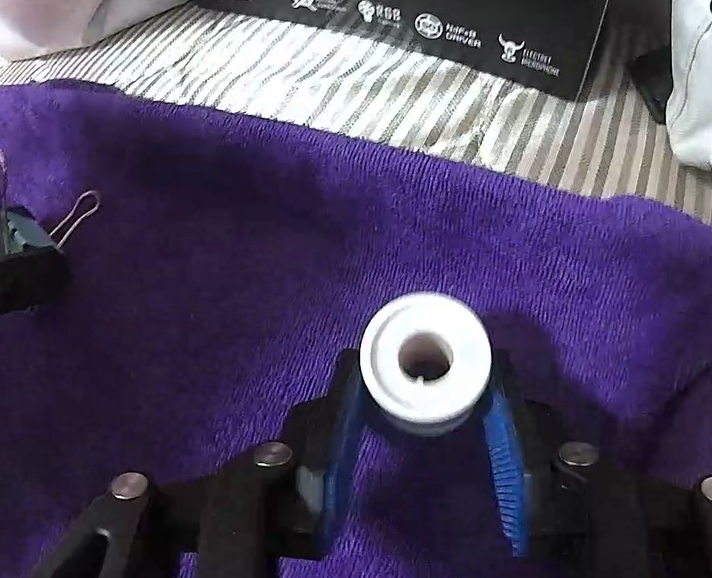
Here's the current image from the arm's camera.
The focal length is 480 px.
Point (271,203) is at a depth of 6 inches.
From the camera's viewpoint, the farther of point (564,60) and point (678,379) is point (564,60).
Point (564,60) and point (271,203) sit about 5 inches from each other.
